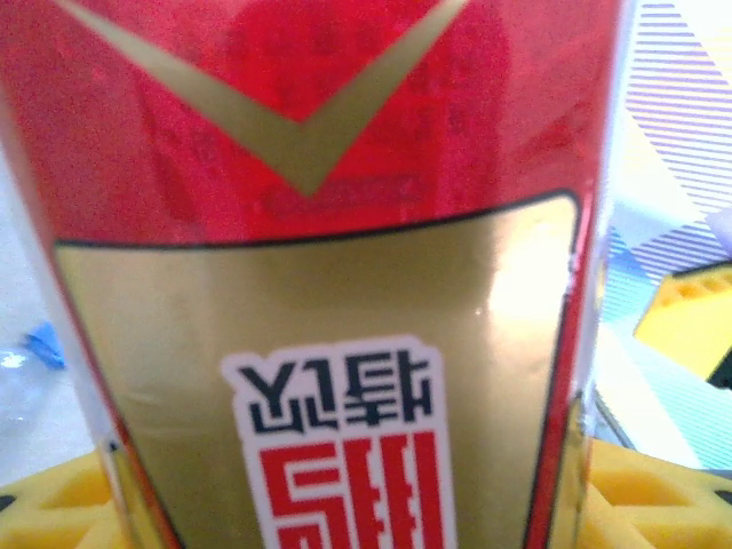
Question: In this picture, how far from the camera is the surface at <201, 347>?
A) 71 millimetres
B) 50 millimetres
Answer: B)

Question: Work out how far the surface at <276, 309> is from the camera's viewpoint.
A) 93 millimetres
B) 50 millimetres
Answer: B)

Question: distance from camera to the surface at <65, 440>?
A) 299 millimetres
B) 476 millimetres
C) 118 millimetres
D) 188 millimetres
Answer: A)

